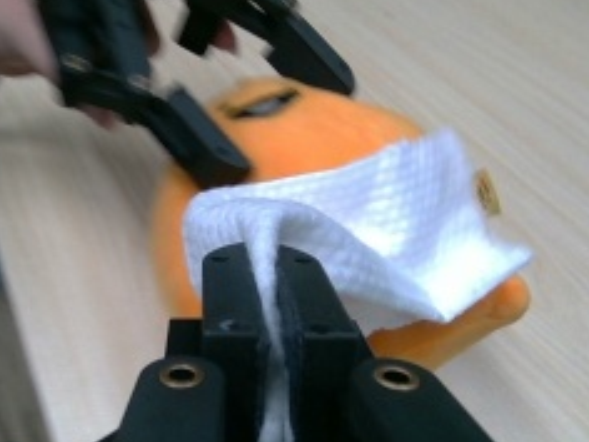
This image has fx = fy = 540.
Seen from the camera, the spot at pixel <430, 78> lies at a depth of 412 mm.
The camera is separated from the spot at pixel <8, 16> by 235 mm.
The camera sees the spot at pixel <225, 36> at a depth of 262 mm.
